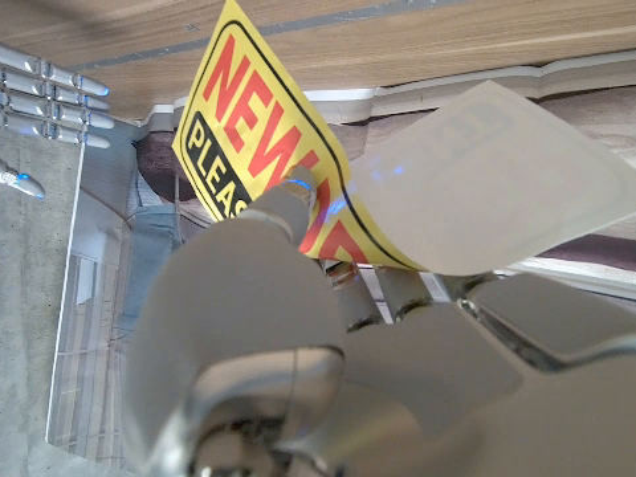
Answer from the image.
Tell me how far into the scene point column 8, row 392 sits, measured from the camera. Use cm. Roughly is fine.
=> Roughly 73 centimeters.
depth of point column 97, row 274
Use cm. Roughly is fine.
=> Roughly 80 centimeters.
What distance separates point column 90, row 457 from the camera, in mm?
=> Roughly 813 millimeters.
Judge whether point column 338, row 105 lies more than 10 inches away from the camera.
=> Yes.
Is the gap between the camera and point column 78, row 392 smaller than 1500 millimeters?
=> Yes.
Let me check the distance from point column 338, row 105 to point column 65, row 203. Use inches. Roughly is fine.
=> Roughly 32 inches.
